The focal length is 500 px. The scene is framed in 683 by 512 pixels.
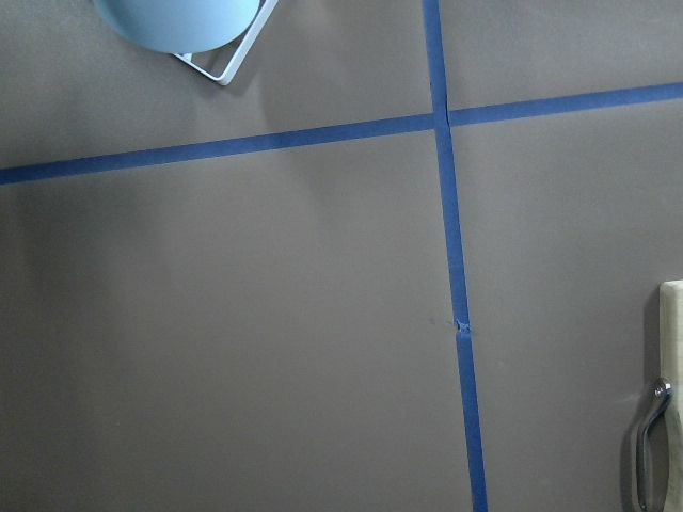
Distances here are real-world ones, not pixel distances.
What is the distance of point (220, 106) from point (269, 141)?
0.125 ft

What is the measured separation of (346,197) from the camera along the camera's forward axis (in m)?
0.319

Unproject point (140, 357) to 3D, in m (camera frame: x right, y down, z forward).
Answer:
(-0.135, 0.066, 0.332)

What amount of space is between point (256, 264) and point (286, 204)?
0.143ft

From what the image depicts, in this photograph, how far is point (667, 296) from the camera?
31.3 cm

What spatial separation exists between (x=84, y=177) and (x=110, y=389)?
0.467 ft

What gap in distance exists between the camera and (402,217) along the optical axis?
31.9 centimetres

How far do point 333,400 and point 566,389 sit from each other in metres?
0.153

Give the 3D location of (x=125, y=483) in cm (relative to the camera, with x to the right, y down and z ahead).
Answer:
(-14.9, 15.5, 34.1)

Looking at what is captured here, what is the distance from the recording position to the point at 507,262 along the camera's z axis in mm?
319

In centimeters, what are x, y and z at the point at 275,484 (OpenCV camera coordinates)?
(-4.5, 15.4, 33.8)

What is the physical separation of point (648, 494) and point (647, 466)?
0.020 metres

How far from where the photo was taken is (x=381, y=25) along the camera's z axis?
0.308m

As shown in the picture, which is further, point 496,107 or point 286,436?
point 286,436

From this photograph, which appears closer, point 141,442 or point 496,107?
point 496,107

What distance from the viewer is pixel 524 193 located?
0.315 meters

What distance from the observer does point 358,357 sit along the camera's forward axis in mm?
328

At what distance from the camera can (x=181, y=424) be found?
33.6 cm

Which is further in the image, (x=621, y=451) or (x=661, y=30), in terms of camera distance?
(x=621, y=451)

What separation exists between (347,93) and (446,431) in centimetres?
23.0

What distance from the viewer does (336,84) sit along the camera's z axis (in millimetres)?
312
